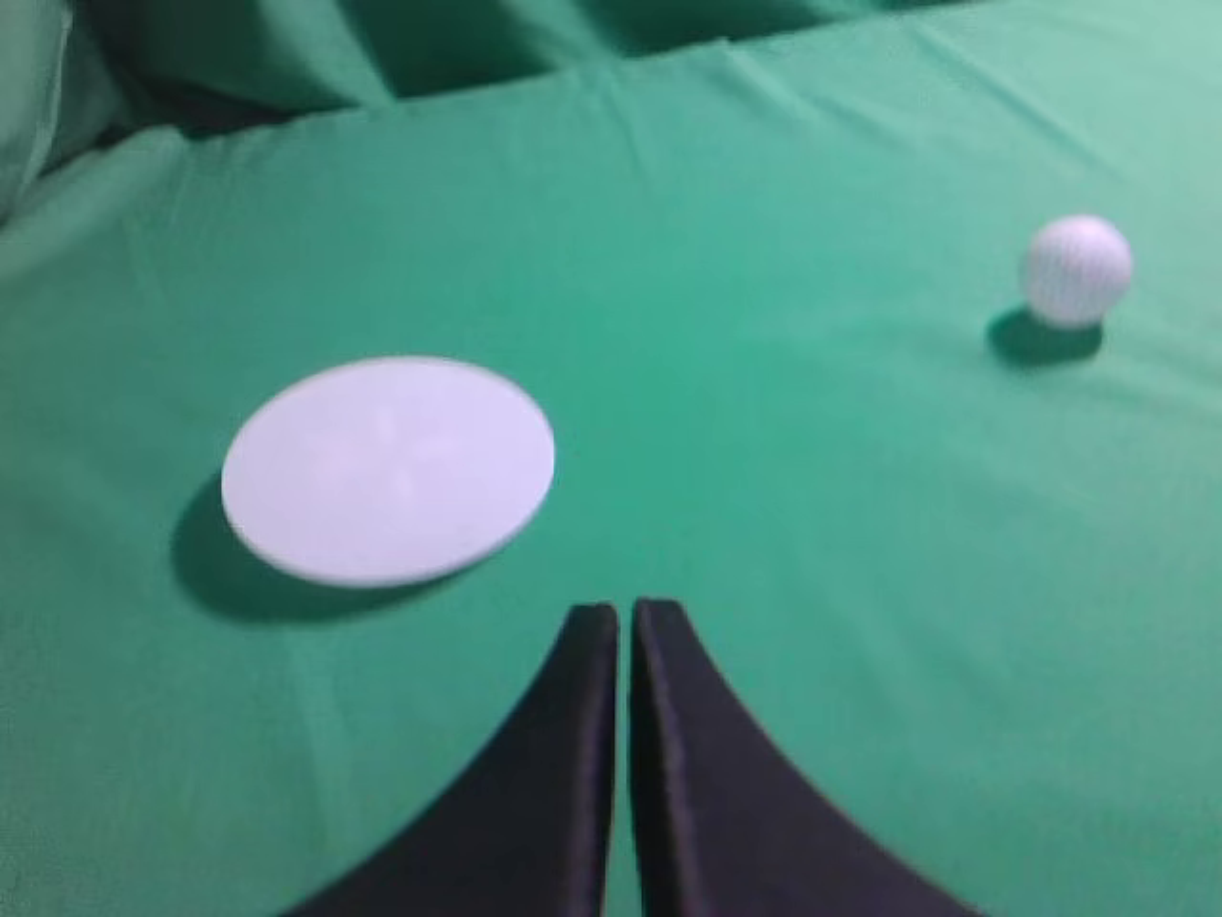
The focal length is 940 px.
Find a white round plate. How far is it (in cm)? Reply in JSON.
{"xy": [392, 469], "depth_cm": 34.3}
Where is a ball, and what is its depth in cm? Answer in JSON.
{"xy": [1079, 258], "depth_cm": 34.5}
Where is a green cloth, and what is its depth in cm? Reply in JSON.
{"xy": [936, 543], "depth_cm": 29.5}
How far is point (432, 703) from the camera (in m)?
0.270
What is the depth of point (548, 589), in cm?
29.9
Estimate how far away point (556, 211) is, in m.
0.505
